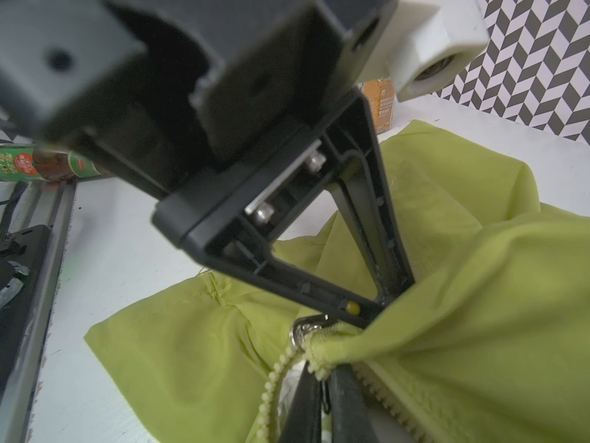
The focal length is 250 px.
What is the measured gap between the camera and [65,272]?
0.275 m

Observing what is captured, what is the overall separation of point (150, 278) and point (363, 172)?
24.9 centimetres

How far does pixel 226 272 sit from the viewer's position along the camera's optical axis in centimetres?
6.7

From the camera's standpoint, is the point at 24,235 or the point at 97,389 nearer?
the point at 97,389

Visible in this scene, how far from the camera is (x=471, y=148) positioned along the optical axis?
252 millimetres

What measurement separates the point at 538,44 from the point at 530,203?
34.2 centimetres

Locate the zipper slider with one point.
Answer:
(301, 331)

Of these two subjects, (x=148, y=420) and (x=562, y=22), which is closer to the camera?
(x=148, y=420)

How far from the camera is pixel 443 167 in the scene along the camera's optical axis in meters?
0.251

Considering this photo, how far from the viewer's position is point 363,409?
0.205 feet

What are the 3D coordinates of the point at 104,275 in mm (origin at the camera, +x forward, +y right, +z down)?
(266, -194, 53)

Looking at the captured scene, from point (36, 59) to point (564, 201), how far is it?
419 millimetres

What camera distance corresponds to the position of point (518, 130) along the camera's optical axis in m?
0.401

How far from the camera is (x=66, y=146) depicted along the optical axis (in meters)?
0.045

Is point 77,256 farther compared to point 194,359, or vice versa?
point 77,256

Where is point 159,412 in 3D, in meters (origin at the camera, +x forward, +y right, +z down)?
(0.131, -0.070, 0.093)

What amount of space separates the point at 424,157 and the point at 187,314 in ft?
0.876

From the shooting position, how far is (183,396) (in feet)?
0.442
